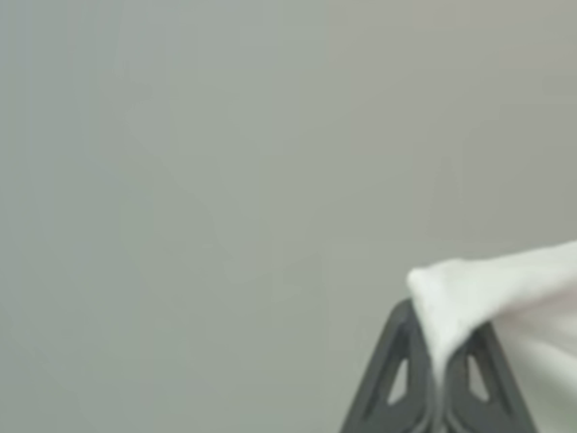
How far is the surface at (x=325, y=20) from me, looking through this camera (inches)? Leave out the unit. 17.2
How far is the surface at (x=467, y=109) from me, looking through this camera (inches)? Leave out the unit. 18.1
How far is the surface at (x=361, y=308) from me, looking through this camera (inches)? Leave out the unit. 19.9
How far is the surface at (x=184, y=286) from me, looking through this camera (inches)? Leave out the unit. 19.4
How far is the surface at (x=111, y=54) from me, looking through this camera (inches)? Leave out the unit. 17.4
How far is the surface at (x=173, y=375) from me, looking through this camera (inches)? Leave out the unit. 20.4
